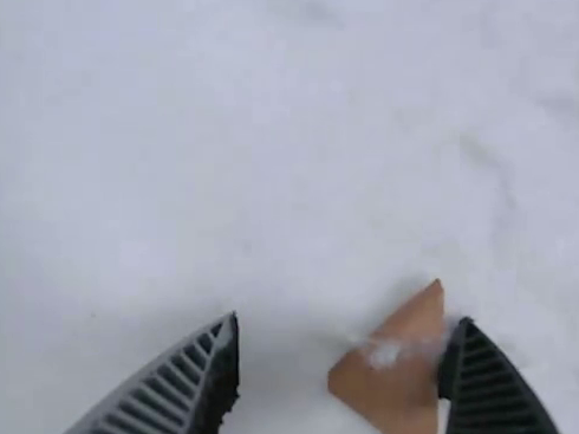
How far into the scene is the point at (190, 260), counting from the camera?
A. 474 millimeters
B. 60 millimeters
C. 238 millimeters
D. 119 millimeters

D

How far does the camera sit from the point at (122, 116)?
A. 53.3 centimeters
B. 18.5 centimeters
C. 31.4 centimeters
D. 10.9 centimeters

D

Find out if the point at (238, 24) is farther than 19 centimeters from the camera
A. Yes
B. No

B

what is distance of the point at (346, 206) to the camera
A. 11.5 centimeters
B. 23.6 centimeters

A

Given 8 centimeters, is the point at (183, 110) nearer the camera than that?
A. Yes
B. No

B

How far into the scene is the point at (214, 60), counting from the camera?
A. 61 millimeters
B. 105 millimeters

B

